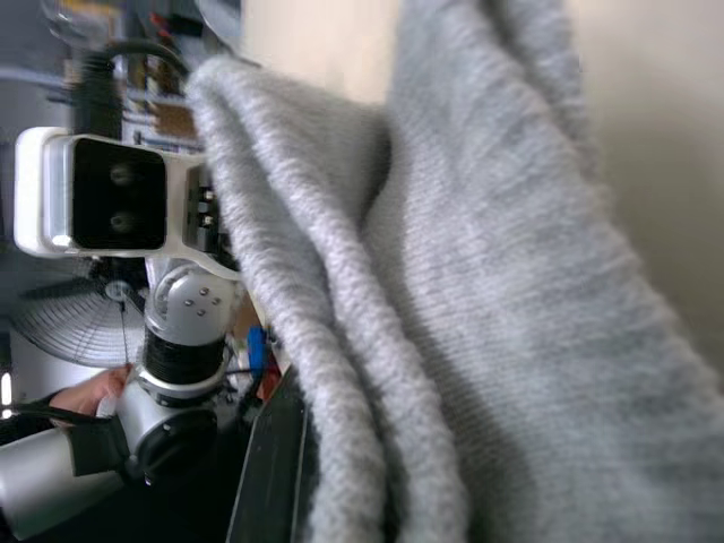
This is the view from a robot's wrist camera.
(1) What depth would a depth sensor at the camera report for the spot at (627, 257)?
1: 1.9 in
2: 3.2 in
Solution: 2
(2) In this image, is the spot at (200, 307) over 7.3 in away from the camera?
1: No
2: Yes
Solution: 2
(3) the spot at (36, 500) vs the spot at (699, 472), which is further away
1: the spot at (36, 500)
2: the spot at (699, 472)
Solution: 1
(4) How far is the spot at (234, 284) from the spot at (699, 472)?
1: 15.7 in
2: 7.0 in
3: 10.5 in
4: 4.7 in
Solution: 3
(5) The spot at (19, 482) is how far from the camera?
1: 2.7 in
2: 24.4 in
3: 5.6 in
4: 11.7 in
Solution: 4
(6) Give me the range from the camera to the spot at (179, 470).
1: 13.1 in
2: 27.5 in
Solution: 1
